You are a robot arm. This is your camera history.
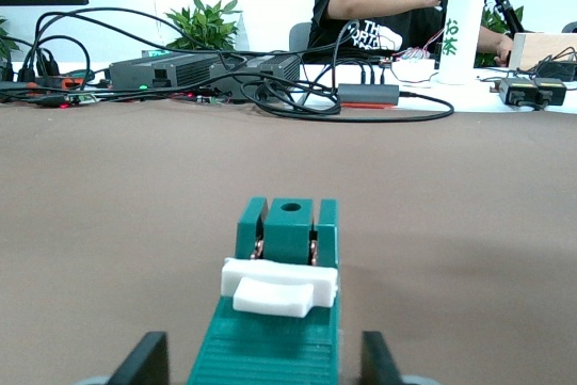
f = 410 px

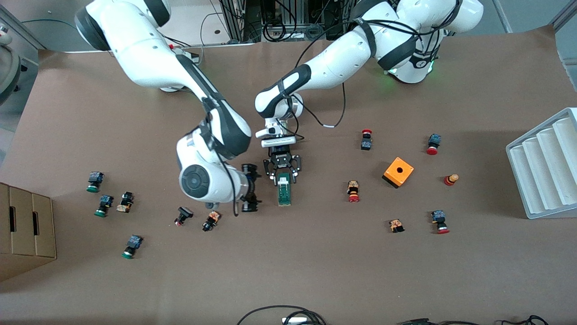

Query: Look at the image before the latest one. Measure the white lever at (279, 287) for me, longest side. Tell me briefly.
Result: Roughly 4.0 cm at its longest.
